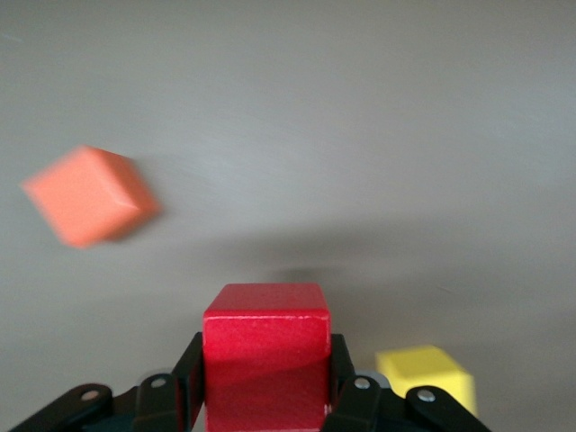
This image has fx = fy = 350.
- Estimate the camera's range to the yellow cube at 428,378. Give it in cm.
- 25.5 centimeters
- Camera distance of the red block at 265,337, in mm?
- 132 millimeters
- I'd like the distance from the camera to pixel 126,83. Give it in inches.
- 10.6 inches
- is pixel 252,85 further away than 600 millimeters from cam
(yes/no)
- no
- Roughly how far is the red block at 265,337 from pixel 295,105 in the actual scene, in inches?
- 7.8 inches
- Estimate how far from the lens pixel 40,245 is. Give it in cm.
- 27.2 centimeters
